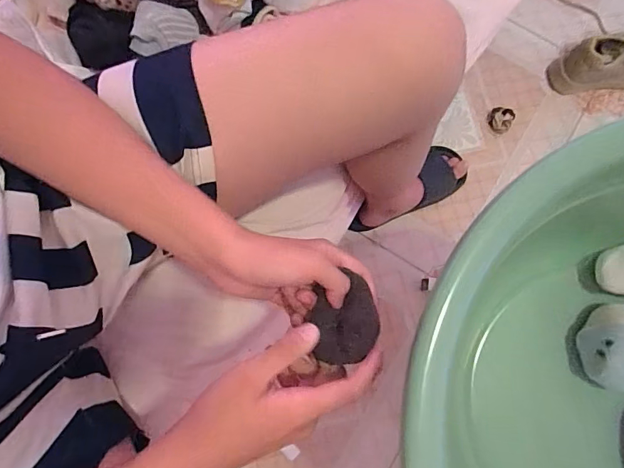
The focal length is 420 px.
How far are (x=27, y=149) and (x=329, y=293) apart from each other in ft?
0.857

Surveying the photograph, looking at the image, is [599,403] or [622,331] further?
[599,403]

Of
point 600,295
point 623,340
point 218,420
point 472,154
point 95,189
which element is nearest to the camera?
point 218,420

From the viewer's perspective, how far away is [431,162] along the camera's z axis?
2.816 feet

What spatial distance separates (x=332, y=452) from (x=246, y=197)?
1.965 ft

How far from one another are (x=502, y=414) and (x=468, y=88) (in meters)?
0.693

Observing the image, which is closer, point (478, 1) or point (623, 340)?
point (623, 340)

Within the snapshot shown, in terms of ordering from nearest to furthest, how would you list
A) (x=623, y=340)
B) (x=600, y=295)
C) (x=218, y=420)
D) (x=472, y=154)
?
(x=218, y=420) → (x=623, y=340) → (x=600, y=295) → (x=472, y=154)

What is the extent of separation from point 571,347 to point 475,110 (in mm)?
636

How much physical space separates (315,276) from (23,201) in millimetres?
240

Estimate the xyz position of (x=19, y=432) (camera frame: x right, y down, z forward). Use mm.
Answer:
(-248, 169, 353)

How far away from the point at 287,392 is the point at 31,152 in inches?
10.60

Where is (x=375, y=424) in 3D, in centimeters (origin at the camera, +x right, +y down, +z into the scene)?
(12.0, 36.1, 78.8)

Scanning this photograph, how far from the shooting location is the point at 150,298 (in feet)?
1.559

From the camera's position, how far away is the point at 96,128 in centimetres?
32.5

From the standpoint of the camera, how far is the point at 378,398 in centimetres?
79.9

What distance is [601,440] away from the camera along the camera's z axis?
1.381 ft

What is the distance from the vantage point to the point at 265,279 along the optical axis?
0.333m

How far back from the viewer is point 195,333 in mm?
476

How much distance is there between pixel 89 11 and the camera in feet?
1.511

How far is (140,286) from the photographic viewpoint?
47.6cm

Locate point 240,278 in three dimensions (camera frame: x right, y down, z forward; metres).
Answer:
(-0.058, 0.036, 0.335)
